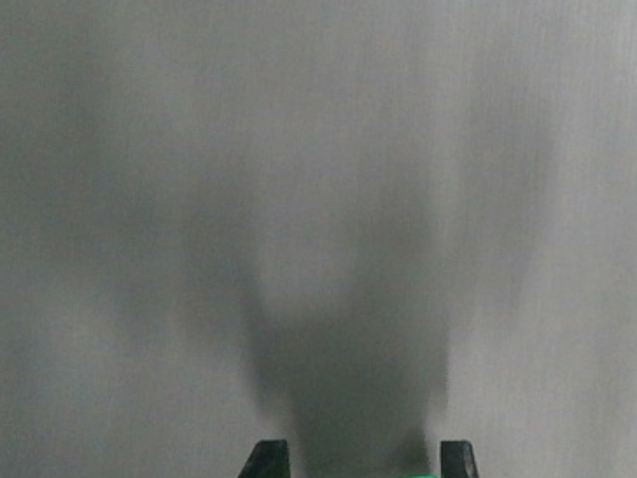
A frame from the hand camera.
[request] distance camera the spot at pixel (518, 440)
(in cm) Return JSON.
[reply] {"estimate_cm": 17.2}
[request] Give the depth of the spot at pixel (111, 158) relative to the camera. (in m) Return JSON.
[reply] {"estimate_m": 0.175}
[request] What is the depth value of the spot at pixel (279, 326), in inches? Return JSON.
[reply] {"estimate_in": 6.9}
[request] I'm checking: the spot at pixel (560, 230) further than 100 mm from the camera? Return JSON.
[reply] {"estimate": true}
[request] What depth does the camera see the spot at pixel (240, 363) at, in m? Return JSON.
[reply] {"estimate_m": 0.179}
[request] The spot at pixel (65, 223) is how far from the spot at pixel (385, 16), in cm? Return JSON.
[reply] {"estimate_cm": 9.5}
